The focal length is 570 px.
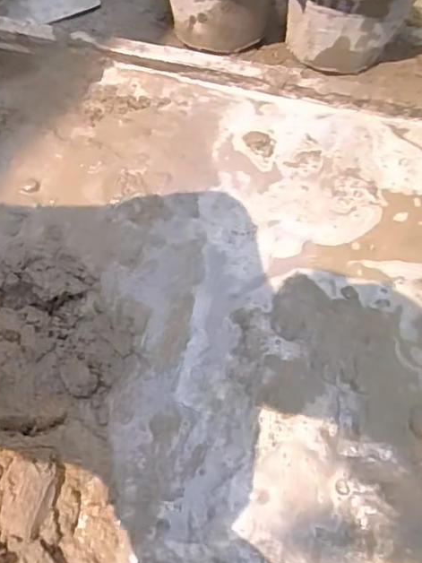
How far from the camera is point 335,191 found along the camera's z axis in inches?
35.57

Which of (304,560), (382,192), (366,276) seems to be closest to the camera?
(304,560)

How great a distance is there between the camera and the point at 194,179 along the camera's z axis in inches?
35.06

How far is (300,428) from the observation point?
0.72 m

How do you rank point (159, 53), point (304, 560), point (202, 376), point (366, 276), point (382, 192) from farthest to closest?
1. point (159, 53)
2. point (382, 192)
3. point (366, 276)
4. point (202, 376)
5. point (304, 560)

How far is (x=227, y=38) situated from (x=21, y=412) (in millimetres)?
859

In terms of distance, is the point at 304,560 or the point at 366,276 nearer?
the point at 304,560

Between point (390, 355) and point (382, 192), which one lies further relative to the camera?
point (382, 192)

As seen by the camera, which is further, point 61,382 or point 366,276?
point 366,276

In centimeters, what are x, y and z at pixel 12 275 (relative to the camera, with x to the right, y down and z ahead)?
(-26.2, -0.7, 72.9)

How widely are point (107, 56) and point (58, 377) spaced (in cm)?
61.1

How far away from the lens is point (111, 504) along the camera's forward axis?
2.212 feet

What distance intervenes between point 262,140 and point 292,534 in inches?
22.61

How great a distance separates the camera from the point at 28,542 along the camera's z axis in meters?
0.64

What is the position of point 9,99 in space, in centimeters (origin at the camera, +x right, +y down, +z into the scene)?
(-34.7, -31.3, 92.0)

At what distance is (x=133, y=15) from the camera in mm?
1266

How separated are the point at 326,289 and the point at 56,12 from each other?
3.035 feet

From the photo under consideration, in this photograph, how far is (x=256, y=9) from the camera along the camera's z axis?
3.709 ft

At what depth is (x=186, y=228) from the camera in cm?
83.9

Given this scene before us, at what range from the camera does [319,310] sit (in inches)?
30.87

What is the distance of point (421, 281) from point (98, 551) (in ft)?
1.77

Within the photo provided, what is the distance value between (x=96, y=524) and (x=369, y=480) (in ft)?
1.03

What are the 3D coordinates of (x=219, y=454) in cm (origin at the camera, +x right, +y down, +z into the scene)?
(0.8, 20.4, 70.9)
